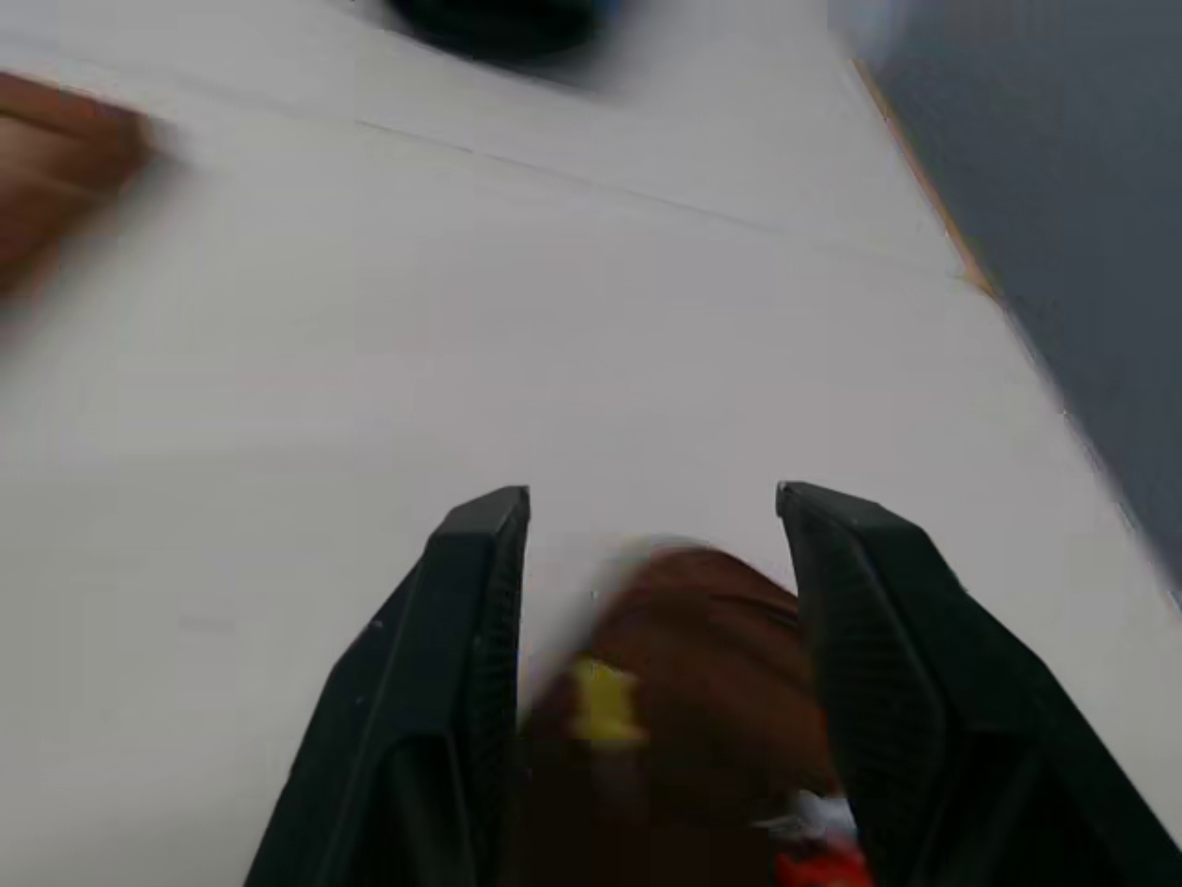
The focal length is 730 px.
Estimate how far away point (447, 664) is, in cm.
6.3
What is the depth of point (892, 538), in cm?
7.5
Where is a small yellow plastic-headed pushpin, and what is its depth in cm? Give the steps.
Position in the image: (604, 725)
Opposite edges: (609, 668), (609, 751)
Span in the image = 751 - 668 = 83 px
Real span ≈ 1.6 cm
Depth = focal length * real span / span in the image = 730 * 1.6 / 83 = 14.1 cm
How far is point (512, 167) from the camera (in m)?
0.272
